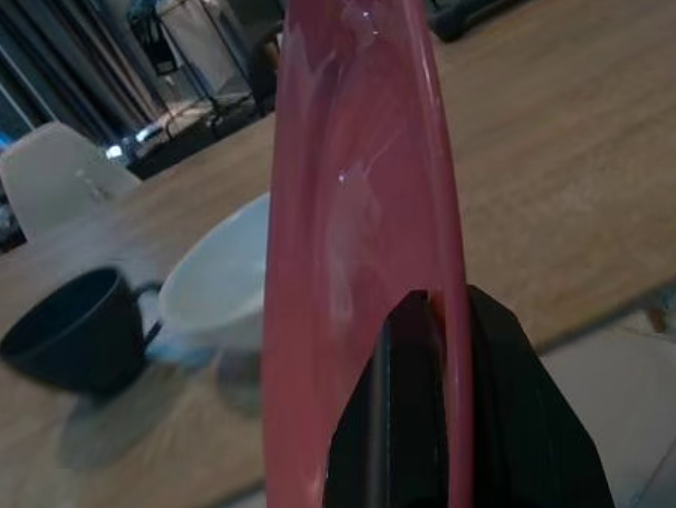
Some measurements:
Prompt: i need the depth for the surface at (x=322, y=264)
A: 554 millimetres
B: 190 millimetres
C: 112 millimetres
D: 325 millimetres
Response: B

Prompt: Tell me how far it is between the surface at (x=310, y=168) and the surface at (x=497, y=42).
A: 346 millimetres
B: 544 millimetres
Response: B

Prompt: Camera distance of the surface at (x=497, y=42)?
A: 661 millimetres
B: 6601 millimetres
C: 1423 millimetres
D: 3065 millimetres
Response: A

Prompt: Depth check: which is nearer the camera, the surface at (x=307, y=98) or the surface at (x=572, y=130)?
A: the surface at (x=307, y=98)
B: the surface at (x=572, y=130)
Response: A

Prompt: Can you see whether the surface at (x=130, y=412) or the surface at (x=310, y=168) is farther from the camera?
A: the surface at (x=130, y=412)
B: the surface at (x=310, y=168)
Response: A

